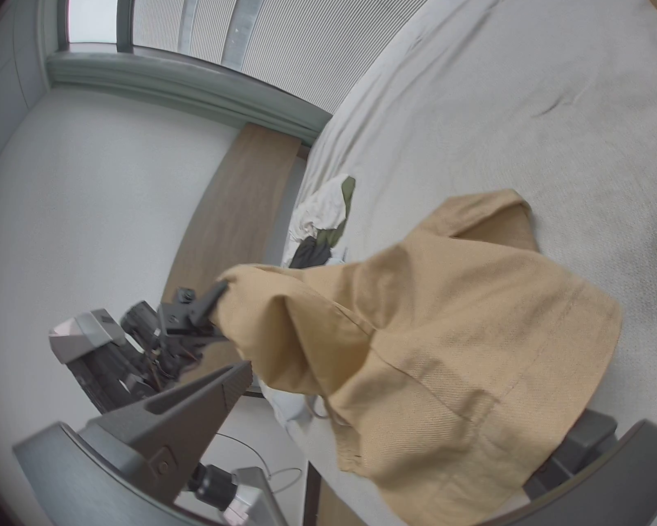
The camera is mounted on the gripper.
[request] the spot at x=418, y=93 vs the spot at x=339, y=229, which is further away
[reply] the spot at x=339, y=229
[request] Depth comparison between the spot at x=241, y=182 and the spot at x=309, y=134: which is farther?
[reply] the spot at x=309, y=134
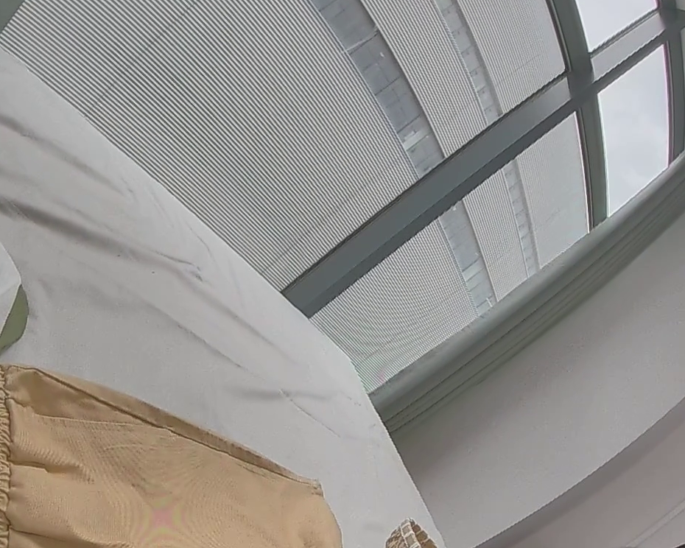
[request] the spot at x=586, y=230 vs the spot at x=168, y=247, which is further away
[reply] the spot at x=586, y=230
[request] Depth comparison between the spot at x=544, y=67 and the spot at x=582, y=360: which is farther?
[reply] the spot at x=582, y=360
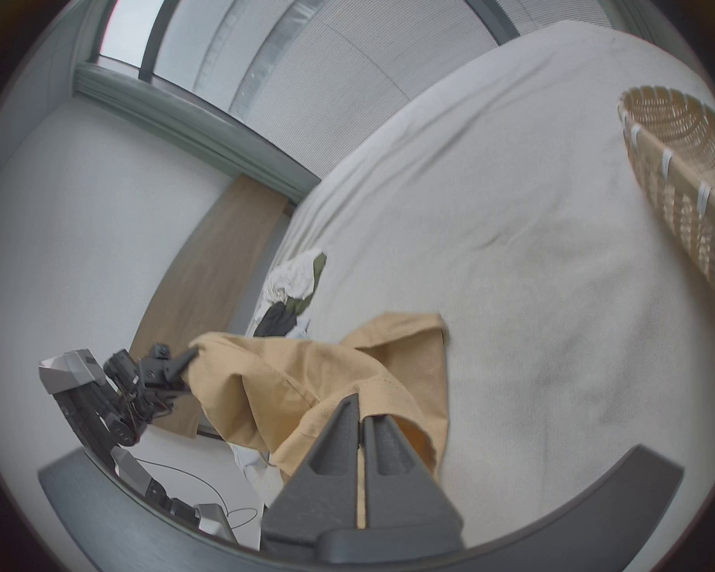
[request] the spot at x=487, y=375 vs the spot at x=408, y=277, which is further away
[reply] the spot at x=408, y=277
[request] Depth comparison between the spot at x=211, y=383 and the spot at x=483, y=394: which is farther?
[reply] the spot at x=211, y=383
